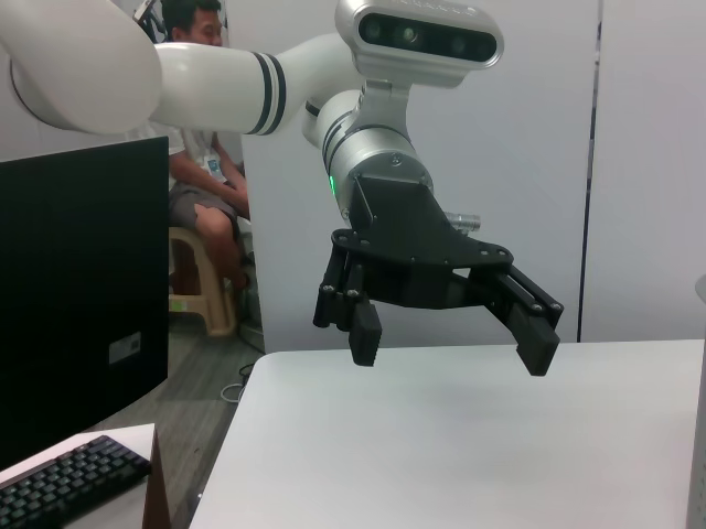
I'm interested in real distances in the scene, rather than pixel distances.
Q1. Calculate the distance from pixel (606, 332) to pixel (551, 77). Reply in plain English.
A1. Measured point to point, pixel (606, 332) and pixel (551, 77) are 32.0 cm apart.

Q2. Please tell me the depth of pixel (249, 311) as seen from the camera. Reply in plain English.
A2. The range from the camera to pixel (249, 311) is 270.5 cm.

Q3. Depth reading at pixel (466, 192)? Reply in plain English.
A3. In camera coordinates, pixel (466, 192) has a depth of 76.9 cm.

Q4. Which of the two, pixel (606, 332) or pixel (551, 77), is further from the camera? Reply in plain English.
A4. Comparing how far pixel (606, 332) and pixel (551, 77) are from the camera, the farther is pixel (606, 332).

